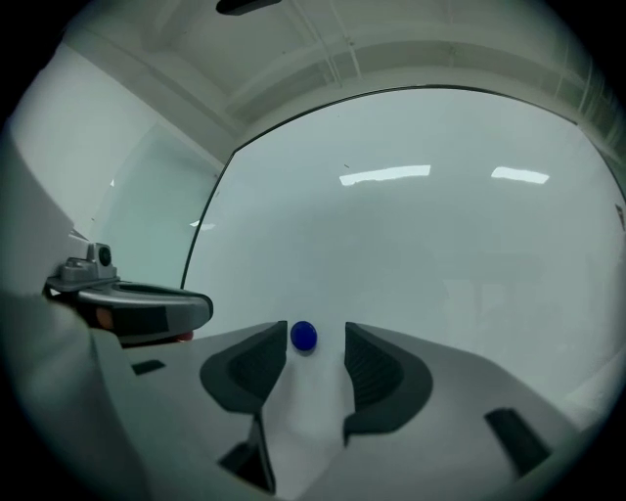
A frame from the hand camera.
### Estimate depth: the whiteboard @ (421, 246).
12.0 centimetres

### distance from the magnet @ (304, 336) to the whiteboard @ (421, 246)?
14.2 centimetres

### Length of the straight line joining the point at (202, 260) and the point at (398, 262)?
37.9 centimetres

